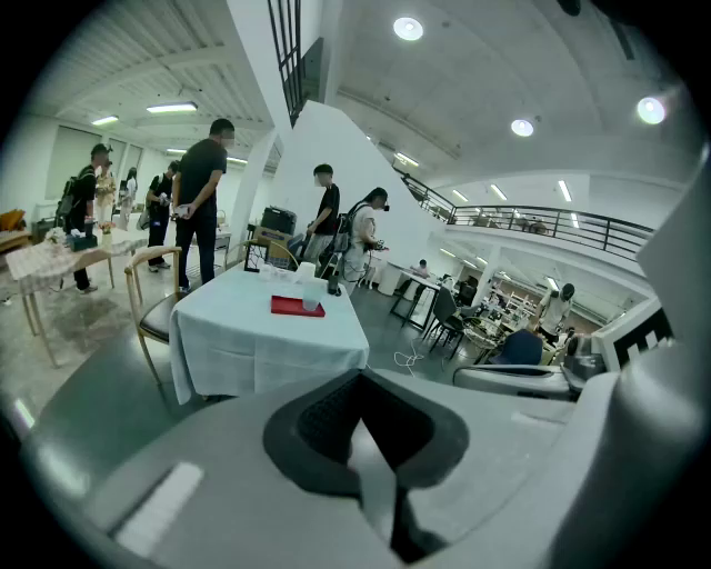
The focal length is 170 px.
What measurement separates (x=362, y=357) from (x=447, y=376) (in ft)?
5.152

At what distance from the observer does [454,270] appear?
15.961 ft

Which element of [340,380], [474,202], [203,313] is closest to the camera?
[340,380]

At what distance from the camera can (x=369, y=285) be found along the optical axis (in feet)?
12.124

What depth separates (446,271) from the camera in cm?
483.3

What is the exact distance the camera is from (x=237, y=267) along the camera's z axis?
2.452 ft

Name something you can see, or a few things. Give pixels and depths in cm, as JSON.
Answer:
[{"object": "cup", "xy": [311, 297], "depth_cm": 61.3}]

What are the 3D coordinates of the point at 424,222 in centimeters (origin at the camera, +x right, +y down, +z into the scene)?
(163.6, -151.5, 370.9)

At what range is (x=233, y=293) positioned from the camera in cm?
52.6

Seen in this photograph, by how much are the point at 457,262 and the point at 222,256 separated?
233.03 inches

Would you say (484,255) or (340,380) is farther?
(484,255)

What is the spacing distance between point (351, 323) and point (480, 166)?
5287mm

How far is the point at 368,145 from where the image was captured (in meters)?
2.930

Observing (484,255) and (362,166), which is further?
(484,255)

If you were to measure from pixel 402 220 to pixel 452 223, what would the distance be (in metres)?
2.238

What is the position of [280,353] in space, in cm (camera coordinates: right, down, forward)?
(-21.6, 19.4, 43.5)

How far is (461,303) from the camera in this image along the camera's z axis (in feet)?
8.903

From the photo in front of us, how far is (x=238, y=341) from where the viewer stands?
15.57 inches
